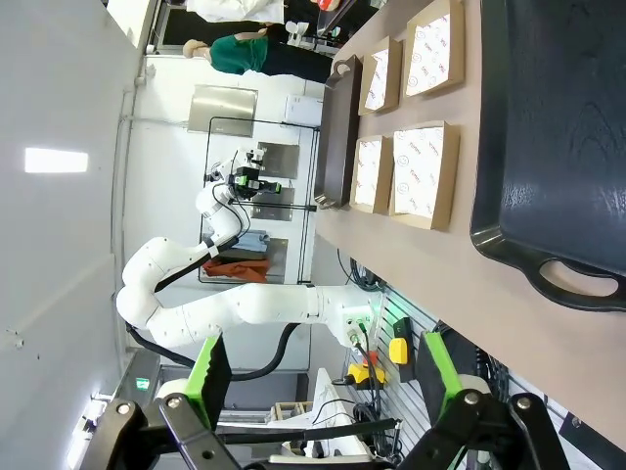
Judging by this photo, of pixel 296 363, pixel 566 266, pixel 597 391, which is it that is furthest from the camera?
pixel 296 363

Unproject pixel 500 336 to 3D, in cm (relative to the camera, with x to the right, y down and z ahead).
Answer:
(19.4, 9.9, 33.5)

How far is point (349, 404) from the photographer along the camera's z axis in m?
0.989

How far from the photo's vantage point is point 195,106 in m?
3.914

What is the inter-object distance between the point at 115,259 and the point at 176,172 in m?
1.287

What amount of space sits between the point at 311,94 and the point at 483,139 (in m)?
4.156

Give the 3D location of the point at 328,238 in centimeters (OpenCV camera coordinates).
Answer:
(2.8, -1.3, 99.0)

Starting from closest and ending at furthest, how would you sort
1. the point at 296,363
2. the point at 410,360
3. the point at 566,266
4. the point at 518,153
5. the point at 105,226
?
the point at 566,266, the point at 518,153, the point at 410,360, the point at 105,226, the point at 296,363

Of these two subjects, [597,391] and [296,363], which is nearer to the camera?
[597,391]

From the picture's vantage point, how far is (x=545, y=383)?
263 millimetres

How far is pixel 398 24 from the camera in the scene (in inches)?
23.38

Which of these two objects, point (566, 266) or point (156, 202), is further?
point (156, 202)

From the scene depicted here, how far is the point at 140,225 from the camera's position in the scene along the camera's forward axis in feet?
13.038

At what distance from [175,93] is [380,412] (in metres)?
4.227

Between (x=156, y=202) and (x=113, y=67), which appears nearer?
(x=113, y=67)

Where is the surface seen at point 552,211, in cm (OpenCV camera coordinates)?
(21.3, -2.8, 27.4)

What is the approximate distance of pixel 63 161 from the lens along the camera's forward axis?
235.1 cm

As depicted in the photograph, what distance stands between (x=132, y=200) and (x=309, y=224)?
2226 millimetres

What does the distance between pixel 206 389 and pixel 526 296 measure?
0.313 m

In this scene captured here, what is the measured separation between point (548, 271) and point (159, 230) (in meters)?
4.318

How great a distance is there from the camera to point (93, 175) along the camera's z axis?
118.78 inches

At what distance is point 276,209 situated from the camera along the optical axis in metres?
4.276

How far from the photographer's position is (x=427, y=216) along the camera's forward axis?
1.592ft
